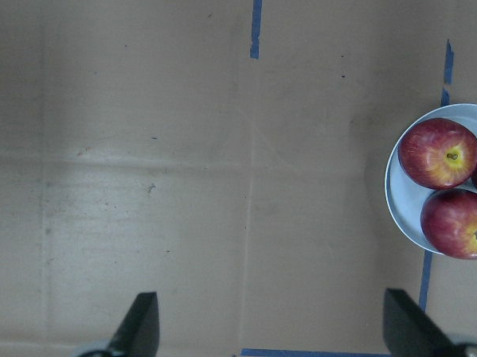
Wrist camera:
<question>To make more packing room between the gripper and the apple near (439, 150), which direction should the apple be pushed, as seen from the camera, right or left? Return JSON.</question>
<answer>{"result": "right"}</answer>
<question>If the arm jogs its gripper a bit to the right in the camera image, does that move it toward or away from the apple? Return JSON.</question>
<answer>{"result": "toward"}</answer>
